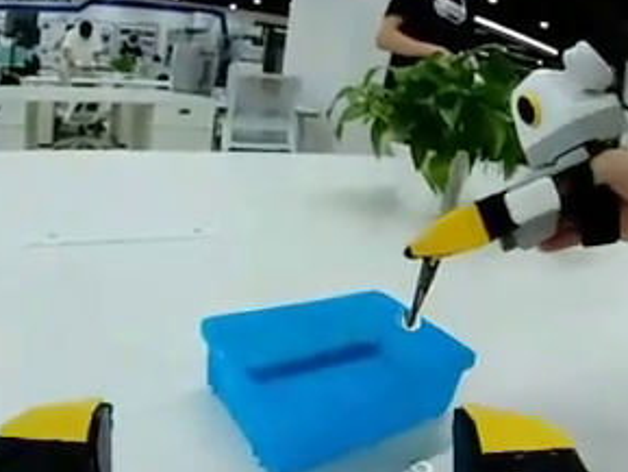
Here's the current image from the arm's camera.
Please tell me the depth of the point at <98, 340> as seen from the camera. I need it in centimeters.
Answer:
34.8 centimeters
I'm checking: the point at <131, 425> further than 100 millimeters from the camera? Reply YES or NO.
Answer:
YES
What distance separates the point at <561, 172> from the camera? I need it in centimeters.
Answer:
25.8 centimeters
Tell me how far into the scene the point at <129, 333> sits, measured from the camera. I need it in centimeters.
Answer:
36.8 centimeters
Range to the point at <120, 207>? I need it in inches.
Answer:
26.4 inches
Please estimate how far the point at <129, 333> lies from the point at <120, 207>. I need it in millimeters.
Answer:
359 millimeters
